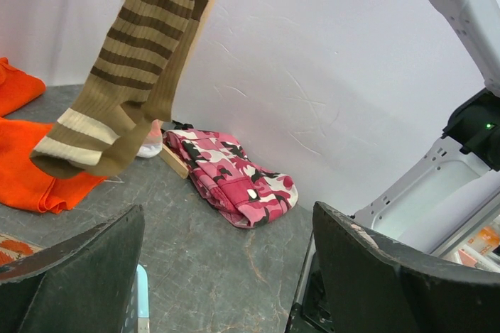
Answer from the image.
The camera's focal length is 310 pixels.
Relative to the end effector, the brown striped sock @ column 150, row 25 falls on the left.
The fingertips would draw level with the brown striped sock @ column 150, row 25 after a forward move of 25 cm.
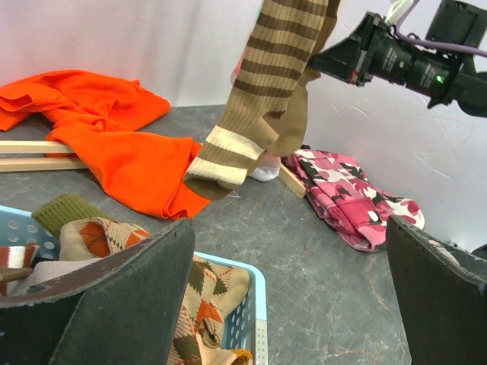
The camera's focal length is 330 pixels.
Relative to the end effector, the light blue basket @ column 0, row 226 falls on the left.
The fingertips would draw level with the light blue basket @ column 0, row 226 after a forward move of 8 cm.
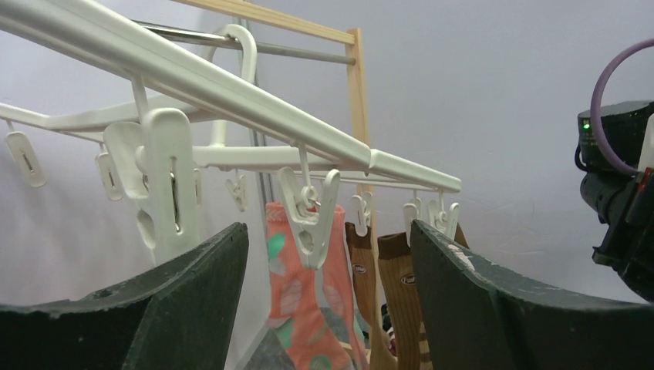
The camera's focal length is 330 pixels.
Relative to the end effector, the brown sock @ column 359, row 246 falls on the right.
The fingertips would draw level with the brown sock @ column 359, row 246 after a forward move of 13 cm.
